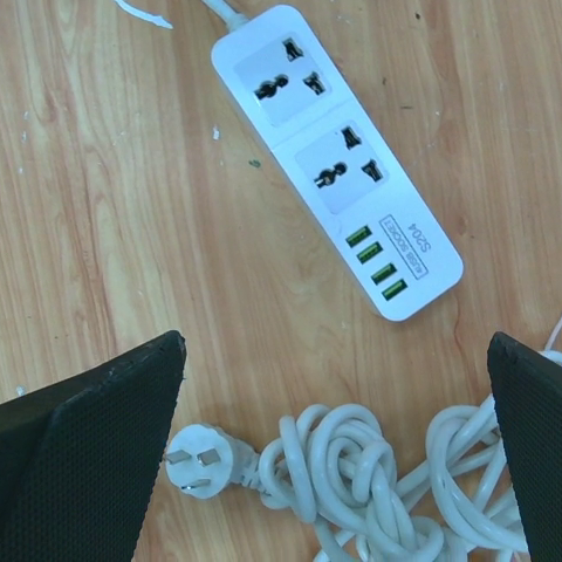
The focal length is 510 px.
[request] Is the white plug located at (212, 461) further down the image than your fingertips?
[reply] Yep.
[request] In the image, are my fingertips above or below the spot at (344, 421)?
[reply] In the image, the fingertips are above the spot at (344, 421).
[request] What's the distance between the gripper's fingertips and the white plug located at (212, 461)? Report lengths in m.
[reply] 0.120 m, roughly.
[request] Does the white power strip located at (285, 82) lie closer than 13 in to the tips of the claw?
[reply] Yep
